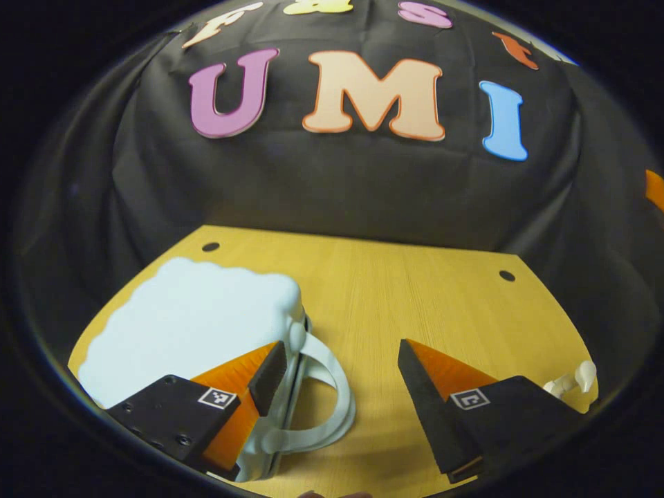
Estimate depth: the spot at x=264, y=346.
around 131 millimeters
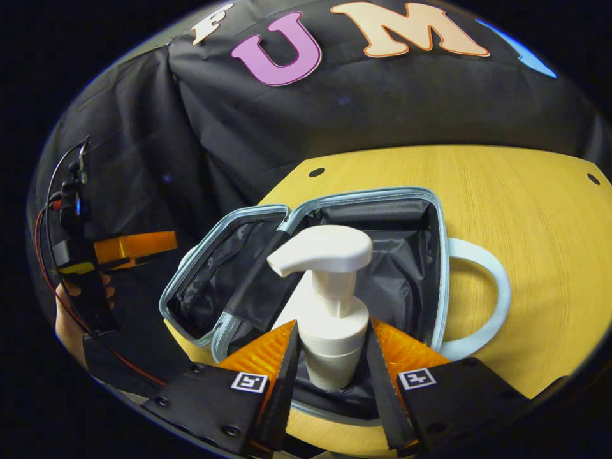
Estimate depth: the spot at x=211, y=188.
around 862 millimeters
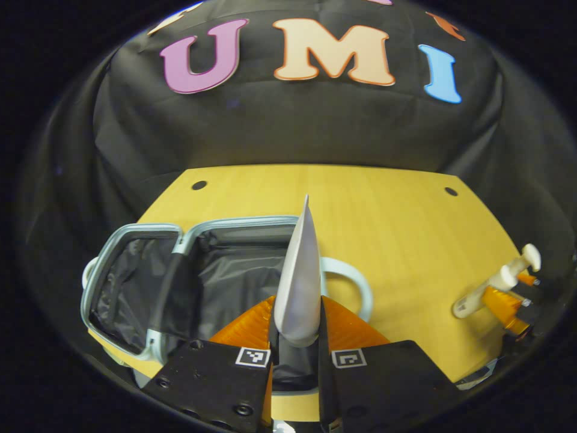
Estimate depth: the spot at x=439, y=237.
around 346 millimeters
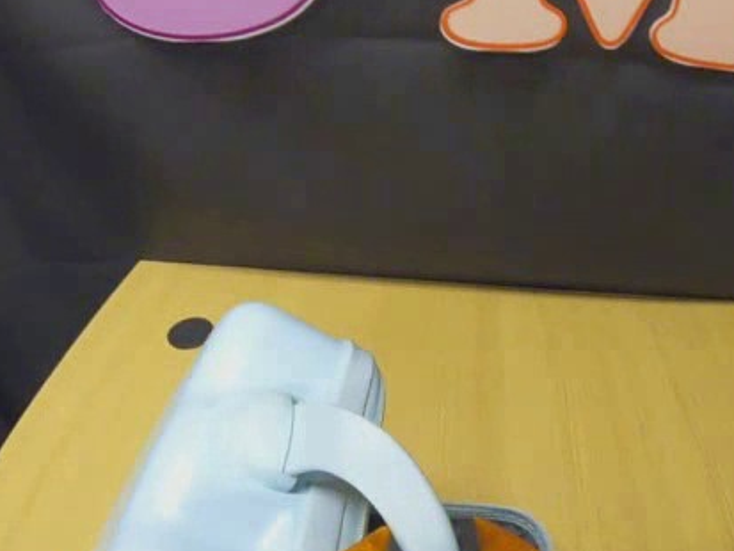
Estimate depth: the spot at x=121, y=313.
around 665 millimeters
